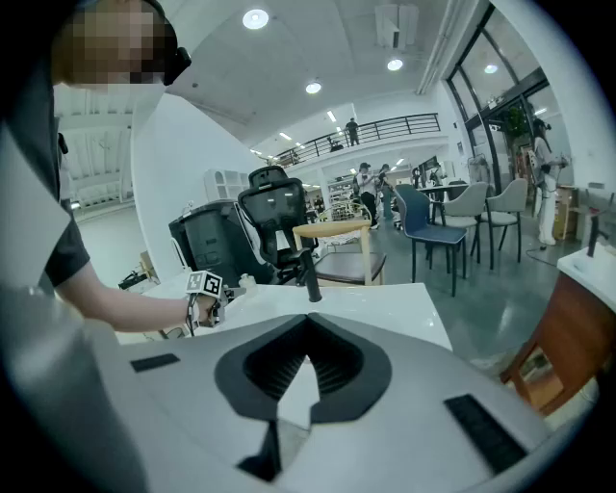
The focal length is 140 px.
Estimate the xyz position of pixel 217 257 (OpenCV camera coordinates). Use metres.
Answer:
(-0.830, 0.134, 1.198)

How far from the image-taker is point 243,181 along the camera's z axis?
9.423 feet

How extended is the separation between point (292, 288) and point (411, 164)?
652.1 cm

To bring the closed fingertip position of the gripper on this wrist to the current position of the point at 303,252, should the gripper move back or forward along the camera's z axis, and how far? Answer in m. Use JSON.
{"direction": "forward", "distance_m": 0.314}

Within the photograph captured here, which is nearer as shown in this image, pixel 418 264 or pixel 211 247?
pixel 211 247

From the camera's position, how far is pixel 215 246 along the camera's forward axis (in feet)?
3.862

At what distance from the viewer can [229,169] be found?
2734 mm

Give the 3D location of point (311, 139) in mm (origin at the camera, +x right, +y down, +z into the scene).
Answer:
(141, -4307, 5277)

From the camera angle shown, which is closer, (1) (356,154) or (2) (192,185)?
(2) (192,185)

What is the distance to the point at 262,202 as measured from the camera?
108.1 cm

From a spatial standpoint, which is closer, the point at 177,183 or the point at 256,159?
the point at 177,183

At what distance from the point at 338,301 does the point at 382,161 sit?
6022mm

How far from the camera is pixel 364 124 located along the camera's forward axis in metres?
4.376

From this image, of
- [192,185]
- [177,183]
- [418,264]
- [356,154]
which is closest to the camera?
[418,264]

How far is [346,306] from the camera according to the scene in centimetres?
39.9

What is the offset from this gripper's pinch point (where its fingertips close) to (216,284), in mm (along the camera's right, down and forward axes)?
(-260, 68, 266)

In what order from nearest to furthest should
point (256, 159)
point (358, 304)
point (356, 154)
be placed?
1. point (358, 304)
2. point (256, 159)
3. point (356, 154)

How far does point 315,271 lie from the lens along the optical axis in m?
0.442

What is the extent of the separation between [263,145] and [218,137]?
11.645 ft

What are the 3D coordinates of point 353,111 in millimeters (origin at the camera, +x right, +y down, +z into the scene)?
(1831, -5278, 4487)

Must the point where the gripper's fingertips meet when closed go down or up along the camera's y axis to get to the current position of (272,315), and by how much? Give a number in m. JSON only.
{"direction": "down", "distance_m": 0.183}

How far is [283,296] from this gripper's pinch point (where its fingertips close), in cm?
45.1

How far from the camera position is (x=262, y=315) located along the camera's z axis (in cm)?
44.4

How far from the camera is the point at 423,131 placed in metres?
3.590

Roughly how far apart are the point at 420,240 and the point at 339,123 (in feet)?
20.449

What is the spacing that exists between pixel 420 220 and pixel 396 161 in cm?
520.9

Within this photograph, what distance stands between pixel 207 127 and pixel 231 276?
3.230m
